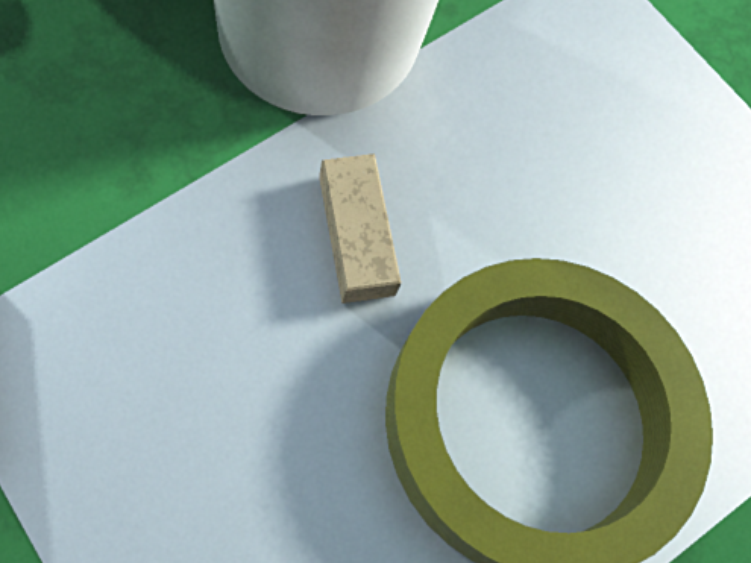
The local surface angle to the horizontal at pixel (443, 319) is 0°.
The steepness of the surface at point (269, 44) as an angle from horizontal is 88°.
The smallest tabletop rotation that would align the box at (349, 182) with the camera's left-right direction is 79°.
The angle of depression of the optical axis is 70°.
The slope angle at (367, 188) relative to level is 0°.
